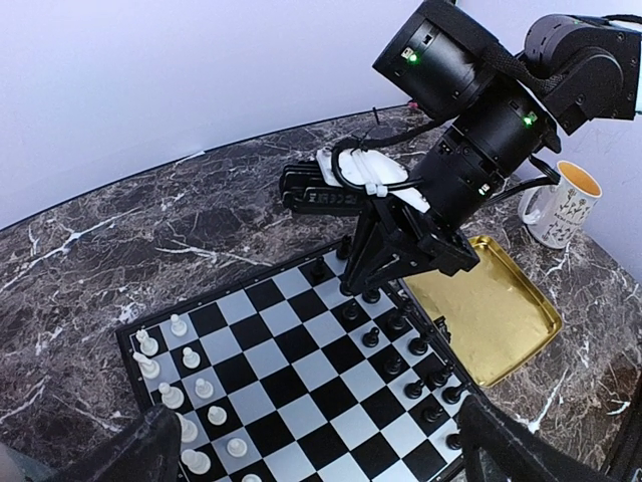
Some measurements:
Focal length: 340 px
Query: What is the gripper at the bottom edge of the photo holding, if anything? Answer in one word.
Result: Nothing
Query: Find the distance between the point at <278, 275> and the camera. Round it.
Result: about 37 centimetres
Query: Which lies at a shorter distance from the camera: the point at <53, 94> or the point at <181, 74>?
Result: the point at <53, 94>
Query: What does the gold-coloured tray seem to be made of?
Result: Shiny metal
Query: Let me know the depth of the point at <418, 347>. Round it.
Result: about 31 centimetres
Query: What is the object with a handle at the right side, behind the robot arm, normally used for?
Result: It is normally used for drinking hot drinks such as coffee or tea.
